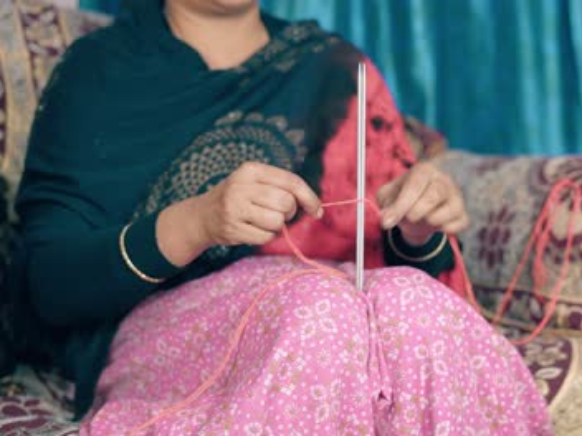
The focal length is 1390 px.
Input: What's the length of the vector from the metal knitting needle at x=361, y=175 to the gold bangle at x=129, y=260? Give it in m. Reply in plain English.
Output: distance from the metal knitting needle at x=361, y=175 to the gold bangle at x=129, y=260 is roughly 0.35 meters
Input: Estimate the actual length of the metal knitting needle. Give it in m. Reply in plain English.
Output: The longest measurement of the metal knitting needle is around 0.24 meters.
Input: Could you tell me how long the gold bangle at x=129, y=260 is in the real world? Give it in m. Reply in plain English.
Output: A ruler laid along the gold bangle at x=129, y=260 would read about 0.07 meters.
